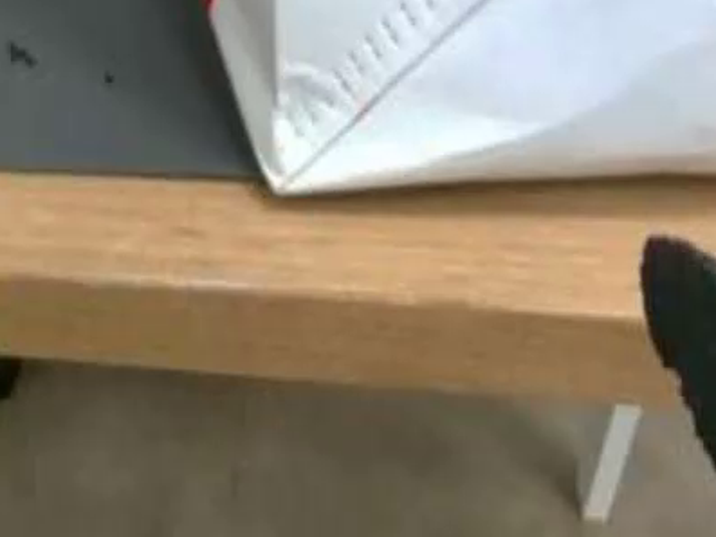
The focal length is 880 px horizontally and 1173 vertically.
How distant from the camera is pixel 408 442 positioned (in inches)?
47.58

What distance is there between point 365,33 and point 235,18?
0.04 m

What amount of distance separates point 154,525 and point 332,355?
36.85 inches

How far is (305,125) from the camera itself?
22.4 cm

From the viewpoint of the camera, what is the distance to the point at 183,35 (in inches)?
11.31

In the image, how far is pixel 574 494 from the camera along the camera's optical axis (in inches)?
46.96

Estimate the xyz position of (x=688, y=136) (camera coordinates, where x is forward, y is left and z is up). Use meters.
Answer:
(0.230, -0.080, 0.025)

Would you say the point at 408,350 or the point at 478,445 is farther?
the point at 478,445

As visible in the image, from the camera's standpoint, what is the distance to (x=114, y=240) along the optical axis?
0.744 ft

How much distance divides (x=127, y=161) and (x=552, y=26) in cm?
11.8

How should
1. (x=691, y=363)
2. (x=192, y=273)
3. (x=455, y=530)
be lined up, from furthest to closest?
1. (x=455, y=530)
2. (x=192, y=273)
3. (x=691, y=363)

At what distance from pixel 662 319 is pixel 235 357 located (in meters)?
0.12

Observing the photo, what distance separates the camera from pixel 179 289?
0.713 feet

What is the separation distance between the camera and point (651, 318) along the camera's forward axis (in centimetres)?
13.2

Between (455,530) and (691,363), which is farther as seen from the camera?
(455,530)

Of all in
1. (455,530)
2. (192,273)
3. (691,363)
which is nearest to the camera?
(691,363)

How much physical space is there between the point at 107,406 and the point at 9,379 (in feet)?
0.49

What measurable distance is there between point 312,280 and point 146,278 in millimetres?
42

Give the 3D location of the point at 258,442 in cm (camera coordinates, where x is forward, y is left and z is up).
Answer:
(117.9, 13.8, -17.7)

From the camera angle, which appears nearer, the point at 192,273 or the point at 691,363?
the point at 691,363

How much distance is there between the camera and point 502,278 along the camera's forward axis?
0.23 metres

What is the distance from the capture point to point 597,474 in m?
1.16

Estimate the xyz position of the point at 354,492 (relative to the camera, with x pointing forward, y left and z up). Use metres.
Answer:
(1.153, 0.009, -0.220)
